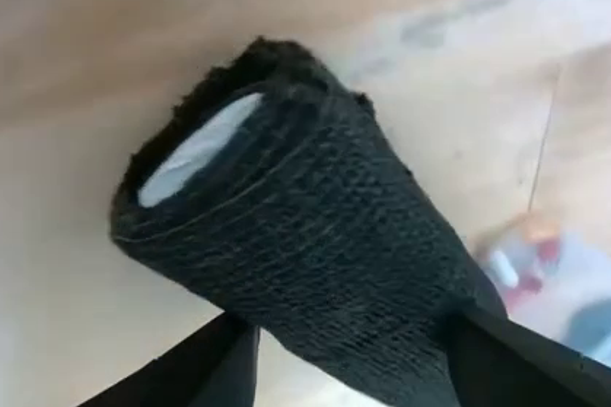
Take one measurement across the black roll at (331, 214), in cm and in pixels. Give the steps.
Physical size ≈ 4.2 cm
Edge pixels: (265, 328), (381, 131)
Apparent size = √((381 − 265)² + (328 − 131)²) = 229 px
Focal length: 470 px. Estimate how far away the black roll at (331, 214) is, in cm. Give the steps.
Distance from the camera = focal length × physical size / apparent size = 470 × 4.2 / 229 = 8.6 cm
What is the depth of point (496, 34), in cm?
8.5
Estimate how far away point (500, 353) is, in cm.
7.9
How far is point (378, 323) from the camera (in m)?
0.094
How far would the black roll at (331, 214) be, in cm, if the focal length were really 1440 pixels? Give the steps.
Distance from the camera = focal length × physical size / apparent size = 1440 × 4.2 / 229 = 26.4 cm
